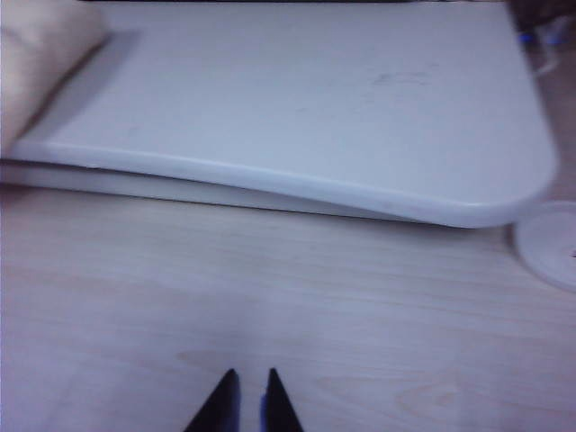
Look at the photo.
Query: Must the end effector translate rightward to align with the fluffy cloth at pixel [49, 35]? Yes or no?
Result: No.
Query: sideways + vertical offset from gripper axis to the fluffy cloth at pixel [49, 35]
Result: 18.3 cm to the left, 3.5 cm up.
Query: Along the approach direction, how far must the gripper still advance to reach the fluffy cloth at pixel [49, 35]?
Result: 27.1 cm.
